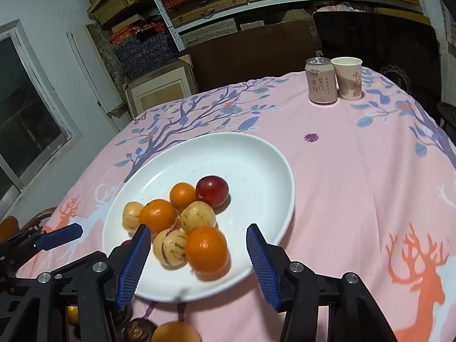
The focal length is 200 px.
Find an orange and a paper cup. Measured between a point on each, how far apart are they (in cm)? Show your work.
Orange: at (206, 248), depth ≈ 16.2 cm
Paper cup: at (347, 67), depth ≈ 26.6 cm
Gap in the image plane ≈ 39.1 cm
Depth gap = 26.6 − 16.2 = 10.4 cm
Distance = √(gap in the image plane² + depth gap²) = √(39.1² + 10.4²) = 40.5 cm
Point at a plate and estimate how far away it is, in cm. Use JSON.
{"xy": [257, 171], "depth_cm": 25.9}
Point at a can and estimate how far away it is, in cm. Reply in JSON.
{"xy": [318, 68], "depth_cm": 29.6}
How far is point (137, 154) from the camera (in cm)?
46.9
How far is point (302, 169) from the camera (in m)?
0.246
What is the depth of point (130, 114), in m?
1.676
